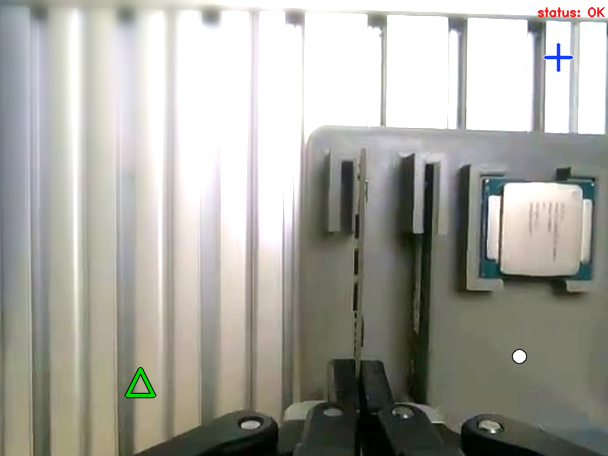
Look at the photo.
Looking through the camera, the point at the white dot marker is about 23.6 cm away.
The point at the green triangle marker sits 24.1 cm from the camera.
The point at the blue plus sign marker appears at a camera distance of 24.5 cm.
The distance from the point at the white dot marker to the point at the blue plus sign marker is 14.8 cm.
